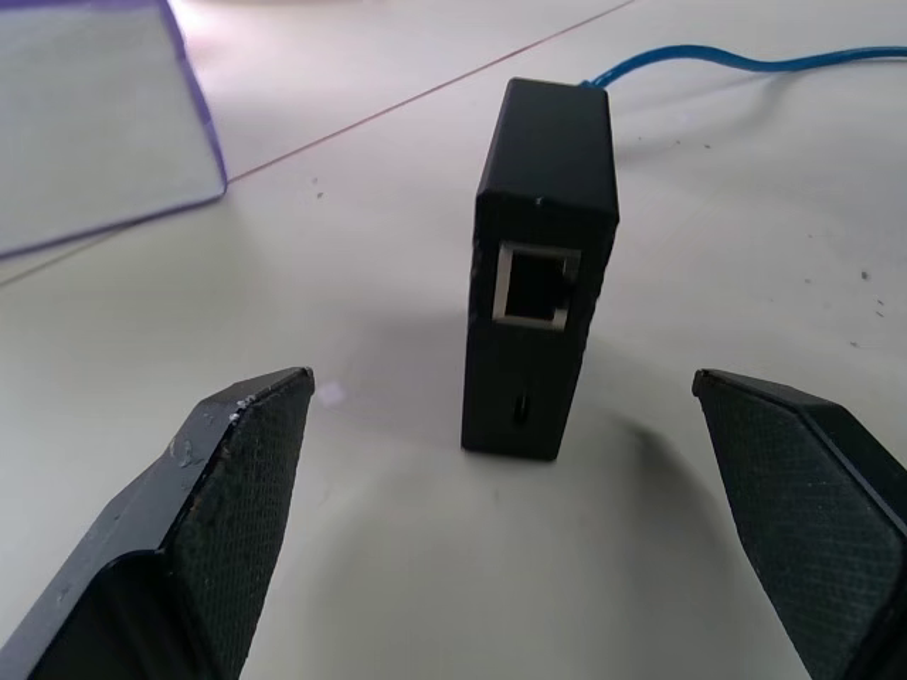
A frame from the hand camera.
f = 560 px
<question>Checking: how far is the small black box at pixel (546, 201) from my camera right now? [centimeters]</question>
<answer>~7.8 cm.</answer>
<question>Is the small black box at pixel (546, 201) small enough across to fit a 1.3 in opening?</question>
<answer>Yes.</answer>
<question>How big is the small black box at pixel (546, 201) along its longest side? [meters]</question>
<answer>~0.073 m.</answer>
